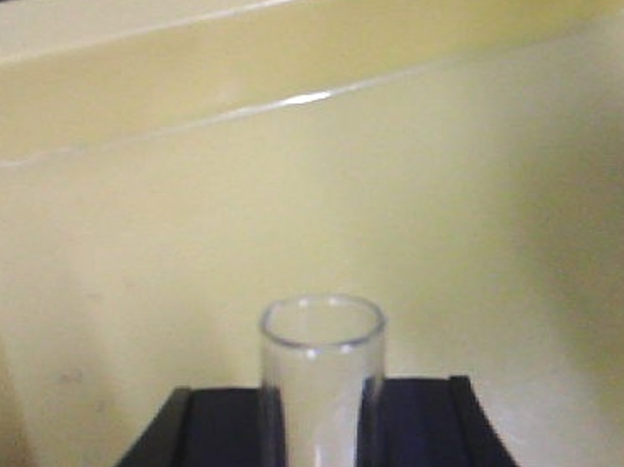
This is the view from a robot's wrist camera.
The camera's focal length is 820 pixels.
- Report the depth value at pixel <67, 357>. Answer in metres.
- 0.188 m.
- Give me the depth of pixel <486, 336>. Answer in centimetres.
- 20.7 cm.
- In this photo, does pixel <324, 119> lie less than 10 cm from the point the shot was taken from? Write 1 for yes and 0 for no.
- 0
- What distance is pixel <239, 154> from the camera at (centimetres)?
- 21.0 cm.
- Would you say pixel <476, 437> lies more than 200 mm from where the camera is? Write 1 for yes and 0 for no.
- 0
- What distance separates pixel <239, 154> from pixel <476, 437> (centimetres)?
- 13.0 cm.
